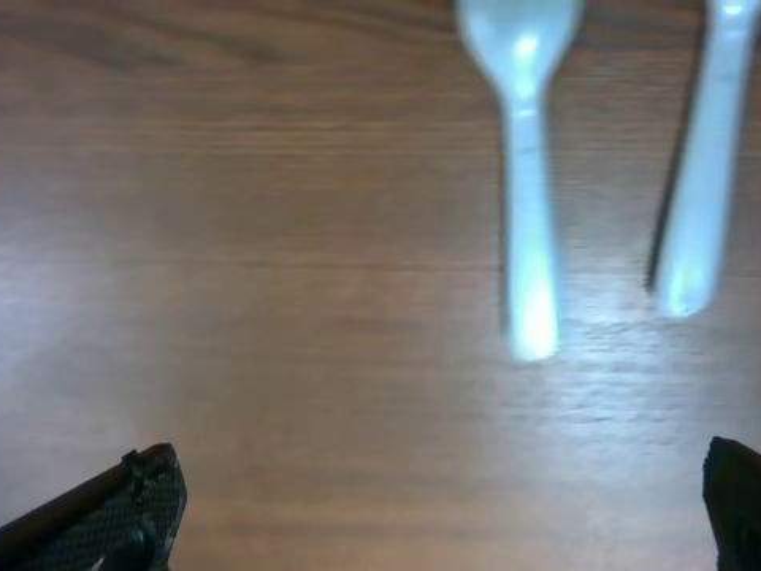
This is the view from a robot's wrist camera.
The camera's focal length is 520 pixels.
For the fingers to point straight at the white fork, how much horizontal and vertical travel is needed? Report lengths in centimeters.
9.1 right, 3.8 up

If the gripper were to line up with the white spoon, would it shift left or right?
right

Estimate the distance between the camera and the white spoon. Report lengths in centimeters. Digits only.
17.7

